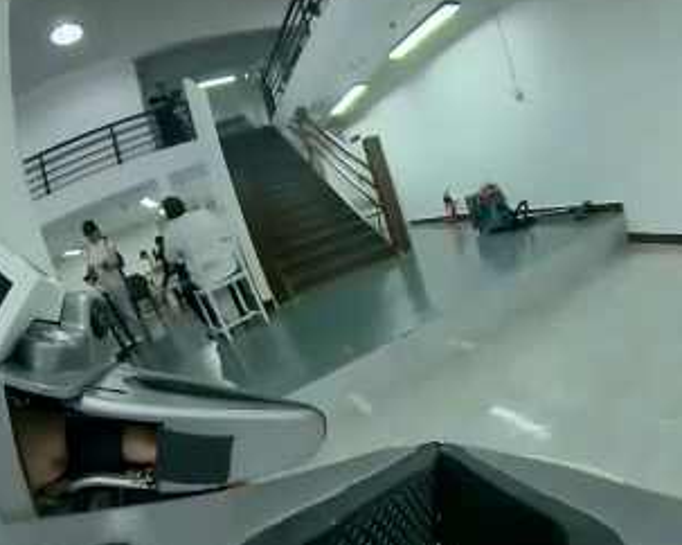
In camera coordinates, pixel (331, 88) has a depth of 4.74m.
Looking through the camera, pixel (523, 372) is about 1.34m away.
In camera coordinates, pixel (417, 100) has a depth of 4.25m.
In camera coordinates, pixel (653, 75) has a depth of 1.57m.
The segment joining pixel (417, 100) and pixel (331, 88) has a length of 1.30m.
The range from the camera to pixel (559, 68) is 2.29m.
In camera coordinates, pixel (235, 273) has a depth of 2.80m.
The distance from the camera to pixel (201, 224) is 2.74m.
